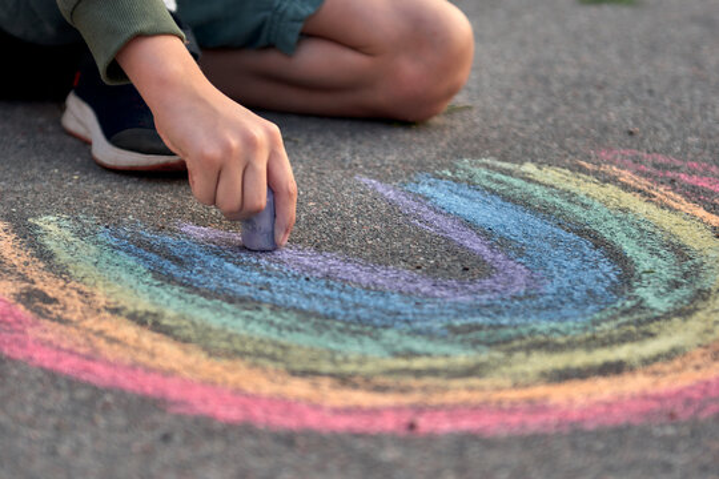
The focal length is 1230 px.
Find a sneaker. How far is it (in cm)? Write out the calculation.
Location: (116, 124)
Endpoints: (75, 85), (165, 170)
Apparent size = sqrt((165 - 75)**2 + (170 - 85)**2) = 124 px
Physical size ~ 11.1 cm
Distance from the camera = focal length * physical size / apparent size = 1230 * 11.1 / 124 = 110.1 cm
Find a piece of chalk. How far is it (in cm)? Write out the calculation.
Location: (260, 228)
Endpoints: (253, 250), (270, 190)
Apparent size = sqrt((270 - 253)**2 + (250 - 190)**2) = 62 px
Physical size ~ 4.6 cm
Distance from the camera = focal length * physical size / apparent size = 1230 * 4.6 / 62 = 91.3 cm
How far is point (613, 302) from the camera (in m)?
0.879
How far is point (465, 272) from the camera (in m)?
0.921
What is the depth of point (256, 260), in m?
0.924
